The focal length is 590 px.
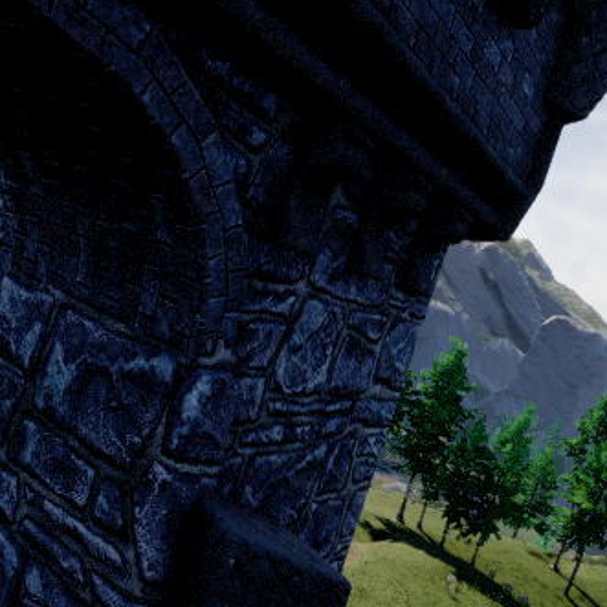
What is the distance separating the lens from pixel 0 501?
14.8ft

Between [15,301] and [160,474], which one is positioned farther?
[15,301]

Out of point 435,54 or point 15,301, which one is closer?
point 435,54

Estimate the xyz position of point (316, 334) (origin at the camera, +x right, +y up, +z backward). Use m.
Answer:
(0.11, -0.27, -4.64)

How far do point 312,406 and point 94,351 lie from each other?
177 cm

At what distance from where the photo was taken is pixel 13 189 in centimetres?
456

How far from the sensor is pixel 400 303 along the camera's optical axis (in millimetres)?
5638

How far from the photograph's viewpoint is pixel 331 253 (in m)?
4.49

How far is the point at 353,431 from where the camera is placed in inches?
221

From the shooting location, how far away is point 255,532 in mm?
3710

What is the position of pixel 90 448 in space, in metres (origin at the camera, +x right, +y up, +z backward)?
(-1.41, -0.99, -4.00)

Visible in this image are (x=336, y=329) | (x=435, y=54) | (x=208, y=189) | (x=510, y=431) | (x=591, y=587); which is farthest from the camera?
(x=591, y=587)

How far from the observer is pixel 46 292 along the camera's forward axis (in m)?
4.47

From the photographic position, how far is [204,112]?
10.2 ft

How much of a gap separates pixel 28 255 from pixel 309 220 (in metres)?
2.21

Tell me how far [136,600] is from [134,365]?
146 cm

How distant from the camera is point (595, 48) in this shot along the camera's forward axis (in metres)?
5.70

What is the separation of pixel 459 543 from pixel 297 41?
142 ft

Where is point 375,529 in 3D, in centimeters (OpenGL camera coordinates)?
(482, -1513, -3782)

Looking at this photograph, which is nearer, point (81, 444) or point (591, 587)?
point (81, 444)

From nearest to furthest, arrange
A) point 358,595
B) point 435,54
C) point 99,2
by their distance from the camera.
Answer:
1. point 99,2
2. point 435,54
3. point 358,595

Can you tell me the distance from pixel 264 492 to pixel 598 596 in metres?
43.5

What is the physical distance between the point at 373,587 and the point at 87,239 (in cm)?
2718
